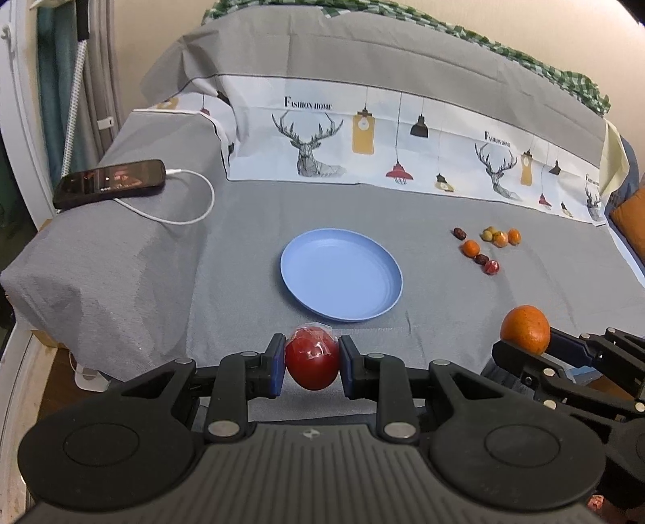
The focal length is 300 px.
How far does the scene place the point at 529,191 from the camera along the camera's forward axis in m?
0.850

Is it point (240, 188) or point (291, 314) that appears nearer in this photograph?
point (291, 314)

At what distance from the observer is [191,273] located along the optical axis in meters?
0.409

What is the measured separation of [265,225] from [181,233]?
0.701ft

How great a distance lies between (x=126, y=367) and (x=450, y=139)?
938 millimetres

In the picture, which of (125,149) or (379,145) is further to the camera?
(379,145)

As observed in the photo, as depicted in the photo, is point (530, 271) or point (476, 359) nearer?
point (476, 359)

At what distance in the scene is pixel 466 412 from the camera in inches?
2.47

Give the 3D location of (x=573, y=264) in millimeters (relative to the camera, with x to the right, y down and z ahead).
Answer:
(746, -13, 626)

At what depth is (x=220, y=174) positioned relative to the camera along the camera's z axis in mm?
600

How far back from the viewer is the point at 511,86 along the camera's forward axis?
26.79 inches

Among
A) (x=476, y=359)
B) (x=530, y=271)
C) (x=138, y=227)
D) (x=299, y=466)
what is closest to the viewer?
(x=299, y=466)

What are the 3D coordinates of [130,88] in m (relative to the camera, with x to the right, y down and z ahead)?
(-0.666, -0.652, 0.785)

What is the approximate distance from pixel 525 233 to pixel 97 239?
93.6 cm

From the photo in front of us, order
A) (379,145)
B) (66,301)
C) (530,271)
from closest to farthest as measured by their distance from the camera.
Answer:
(66,301)
(530,271)
(379,145)

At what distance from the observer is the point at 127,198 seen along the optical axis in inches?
12.89

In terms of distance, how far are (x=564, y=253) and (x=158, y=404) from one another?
0.982m

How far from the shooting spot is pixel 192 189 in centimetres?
41.2

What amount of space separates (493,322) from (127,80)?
50.92 inches

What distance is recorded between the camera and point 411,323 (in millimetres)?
450

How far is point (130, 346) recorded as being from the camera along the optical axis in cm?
24.1

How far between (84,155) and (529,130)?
4.824 ft

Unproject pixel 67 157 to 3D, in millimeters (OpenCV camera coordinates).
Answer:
(-625, -282, 528)
